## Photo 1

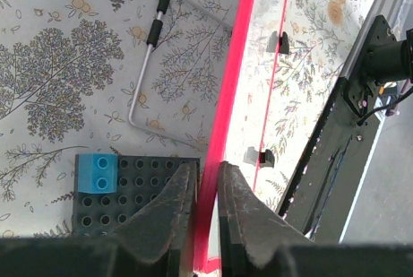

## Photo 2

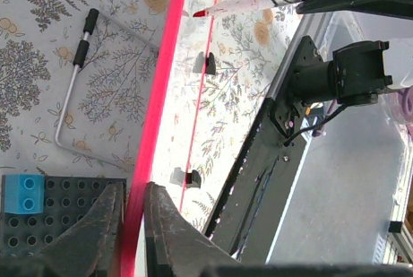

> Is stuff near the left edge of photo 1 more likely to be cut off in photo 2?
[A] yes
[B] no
A
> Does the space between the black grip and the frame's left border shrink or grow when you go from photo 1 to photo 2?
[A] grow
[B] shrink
B
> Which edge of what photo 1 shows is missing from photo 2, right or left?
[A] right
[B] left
B
